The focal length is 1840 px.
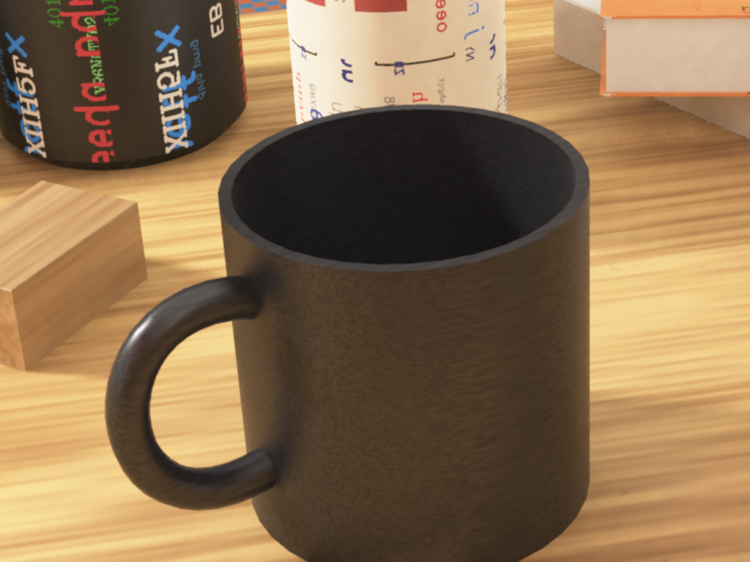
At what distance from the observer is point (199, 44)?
2.009 feet

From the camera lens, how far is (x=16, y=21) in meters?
0.600

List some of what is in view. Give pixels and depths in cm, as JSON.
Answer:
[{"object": "block", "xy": [62, 265], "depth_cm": 51.9}]

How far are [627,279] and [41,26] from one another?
0.681ft

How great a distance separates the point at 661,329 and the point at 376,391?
0.463ft

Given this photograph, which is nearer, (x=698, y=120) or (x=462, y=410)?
(x=462, y=410)

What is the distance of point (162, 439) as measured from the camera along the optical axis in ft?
1.579

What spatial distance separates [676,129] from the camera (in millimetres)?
627

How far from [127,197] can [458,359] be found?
0.238m

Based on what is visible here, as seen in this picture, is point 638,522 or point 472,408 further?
point 638,522

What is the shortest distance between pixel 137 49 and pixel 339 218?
0.163 meters

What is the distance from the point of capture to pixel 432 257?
0.474 m

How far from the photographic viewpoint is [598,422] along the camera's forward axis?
1.563 ft

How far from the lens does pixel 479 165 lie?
456mm

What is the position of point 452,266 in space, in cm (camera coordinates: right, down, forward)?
(1.6, -0.3, 38.4)

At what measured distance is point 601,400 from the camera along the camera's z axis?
1.592ft

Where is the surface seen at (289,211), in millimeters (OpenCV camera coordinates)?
(-21, -17, 454)

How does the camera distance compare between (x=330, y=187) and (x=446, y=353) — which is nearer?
(x=446, y=353)
